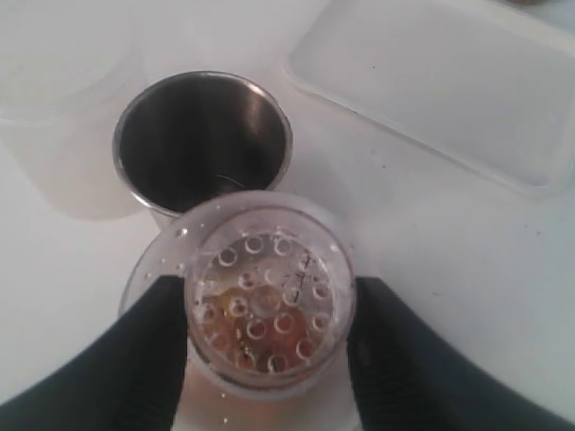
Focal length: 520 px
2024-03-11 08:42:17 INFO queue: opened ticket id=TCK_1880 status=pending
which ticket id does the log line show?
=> TCK_1880
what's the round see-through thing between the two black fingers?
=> a clear piece dotted with little holes
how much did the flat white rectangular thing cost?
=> there's no way to tell its price from the photo.
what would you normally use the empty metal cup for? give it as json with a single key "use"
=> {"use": "holding drinks or other small contents"}
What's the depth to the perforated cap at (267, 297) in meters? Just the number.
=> 0.106
